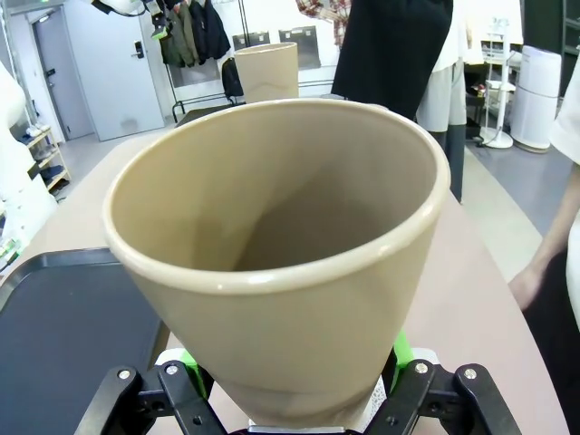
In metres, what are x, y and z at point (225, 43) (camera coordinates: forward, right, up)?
(3.184, -0.742, 2.038)

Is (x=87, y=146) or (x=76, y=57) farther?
(x=87, y=146)

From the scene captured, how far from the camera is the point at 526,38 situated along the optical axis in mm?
2065

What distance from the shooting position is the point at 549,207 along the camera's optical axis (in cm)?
160.9

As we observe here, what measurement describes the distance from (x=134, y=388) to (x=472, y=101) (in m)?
2.687

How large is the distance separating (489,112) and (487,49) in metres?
0.558

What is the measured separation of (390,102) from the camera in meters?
1.292

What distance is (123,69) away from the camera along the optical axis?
3.097 m

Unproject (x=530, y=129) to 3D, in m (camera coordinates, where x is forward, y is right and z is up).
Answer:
(2.095, 1.952, 0.810)

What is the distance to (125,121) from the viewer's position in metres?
3.519

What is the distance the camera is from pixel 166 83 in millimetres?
3468

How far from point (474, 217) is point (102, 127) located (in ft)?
13.464

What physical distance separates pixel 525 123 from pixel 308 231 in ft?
9.431

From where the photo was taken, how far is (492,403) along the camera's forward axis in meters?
0.071

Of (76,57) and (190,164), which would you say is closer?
(190,164)

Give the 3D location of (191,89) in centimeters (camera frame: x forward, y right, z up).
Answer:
(364.4, -123.2, 170.1)

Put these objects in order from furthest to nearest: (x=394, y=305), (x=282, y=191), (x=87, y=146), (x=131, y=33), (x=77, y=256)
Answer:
(x=87, y=146) → (x=131, y=33) → (x=77, y=256) → (x=282, y=191) → (x=394, y=305)

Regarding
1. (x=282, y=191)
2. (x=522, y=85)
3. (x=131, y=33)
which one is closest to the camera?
(x=282, y=191)

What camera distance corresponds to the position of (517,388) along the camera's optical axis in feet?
0.540

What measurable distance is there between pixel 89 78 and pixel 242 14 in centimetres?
197.6

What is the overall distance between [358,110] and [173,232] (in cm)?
7.0

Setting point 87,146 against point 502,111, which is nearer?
point 502,111

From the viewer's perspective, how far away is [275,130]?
110mm
